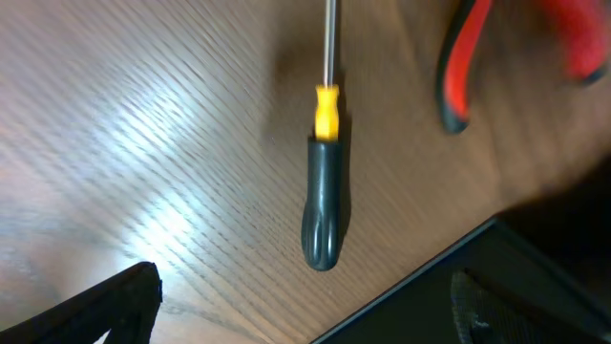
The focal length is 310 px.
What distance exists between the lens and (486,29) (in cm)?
14.4

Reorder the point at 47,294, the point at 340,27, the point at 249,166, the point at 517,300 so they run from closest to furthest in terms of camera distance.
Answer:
the point at 517,300
the point at 340,27
the point at 249,166
the point at 47,294

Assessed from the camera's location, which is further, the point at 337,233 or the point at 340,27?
the point at 337,233

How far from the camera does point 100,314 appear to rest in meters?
0.069

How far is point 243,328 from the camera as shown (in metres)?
0.208

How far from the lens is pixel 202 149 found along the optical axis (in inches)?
6.18

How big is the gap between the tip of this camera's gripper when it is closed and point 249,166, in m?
0.082

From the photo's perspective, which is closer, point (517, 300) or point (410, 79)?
point (517, 300)

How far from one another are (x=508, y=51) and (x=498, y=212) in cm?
9.3

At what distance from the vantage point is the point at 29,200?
0.161 metres

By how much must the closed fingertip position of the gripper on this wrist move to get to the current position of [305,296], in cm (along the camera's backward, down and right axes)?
(-10.6, 4.7, -0.1)

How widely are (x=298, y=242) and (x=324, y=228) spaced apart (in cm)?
3.1

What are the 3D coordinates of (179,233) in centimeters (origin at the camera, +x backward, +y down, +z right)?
(-17.6, 3.4, -7.3)

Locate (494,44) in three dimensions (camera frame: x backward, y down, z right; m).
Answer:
(-0.147, -0.061, 0.089)

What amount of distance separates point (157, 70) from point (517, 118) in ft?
0.598

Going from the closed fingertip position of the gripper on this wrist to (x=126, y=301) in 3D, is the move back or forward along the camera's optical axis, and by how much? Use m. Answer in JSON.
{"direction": "back", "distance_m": 0.017}

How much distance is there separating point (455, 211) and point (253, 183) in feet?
0.392

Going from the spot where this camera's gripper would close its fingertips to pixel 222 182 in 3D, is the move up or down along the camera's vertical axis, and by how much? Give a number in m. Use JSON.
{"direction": "up", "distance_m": 0.028}

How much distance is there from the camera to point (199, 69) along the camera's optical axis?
0.142 meters

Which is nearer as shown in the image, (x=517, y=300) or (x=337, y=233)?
(x=517, y=300)

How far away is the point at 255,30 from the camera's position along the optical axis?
0.450 feet

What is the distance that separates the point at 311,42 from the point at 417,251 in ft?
0.452

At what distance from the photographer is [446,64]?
14.1 cm

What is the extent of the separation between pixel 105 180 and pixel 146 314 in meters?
0.100

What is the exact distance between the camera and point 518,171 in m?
0.175

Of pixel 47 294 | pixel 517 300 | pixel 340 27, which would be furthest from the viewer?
pixel 47 294

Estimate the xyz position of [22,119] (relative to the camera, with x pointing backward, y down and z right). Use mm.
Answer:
(-145, -25, -135)
